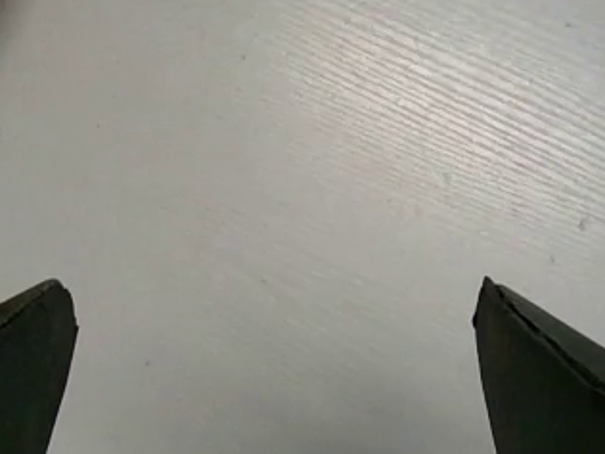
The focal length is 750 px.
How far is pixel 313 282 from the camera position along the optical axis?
36.0 cm

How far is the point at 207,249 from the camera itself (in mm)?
370

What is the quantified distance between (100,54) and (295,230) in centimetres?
13.7

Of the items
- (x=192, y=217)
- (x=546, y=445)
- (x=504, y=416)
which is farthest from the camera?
(x=192, y=217)

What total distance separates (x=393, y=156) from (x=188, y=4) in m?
0.129

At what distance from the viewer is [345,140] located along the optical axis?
1.178 feet

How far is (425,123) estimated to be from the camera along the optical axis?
0.352 m

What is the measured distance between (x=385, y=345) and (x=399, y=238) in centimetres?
5.1

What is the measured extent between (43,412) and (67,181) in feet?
0.881

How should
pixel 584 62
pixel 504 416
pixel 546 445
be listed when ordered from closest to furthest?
pixel 546 445
pixel 504 416
pixel 584 62

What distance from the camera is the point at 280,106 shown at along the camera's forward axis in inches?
14.40

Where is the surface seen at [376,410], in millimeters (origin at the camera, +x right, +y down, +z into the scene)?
(34, 86, 352)

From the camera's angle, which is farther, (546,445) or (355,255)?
(355,255)

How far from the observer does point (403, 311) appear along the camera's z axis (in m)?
0.351

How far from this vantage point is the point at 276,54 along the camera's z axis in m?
0.367

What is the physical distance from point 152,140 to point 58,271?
8.3cm

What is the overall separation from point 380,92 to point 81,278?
6.94 inches

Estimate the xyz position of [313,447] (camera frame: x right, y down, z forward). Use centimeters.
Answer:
(0.5, 10.4, 35.7)

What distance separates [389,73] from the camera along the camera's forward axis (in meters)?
0.356

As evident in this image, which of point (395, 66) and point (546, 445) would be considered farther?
point (395, 66)

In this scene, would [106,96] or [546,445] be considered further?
[106,96]

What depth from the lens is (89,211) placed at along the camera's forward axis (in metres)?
0.382

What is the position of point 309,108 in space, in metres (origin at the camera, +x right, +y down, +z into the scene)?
(0.003, -0.058, 0.363)
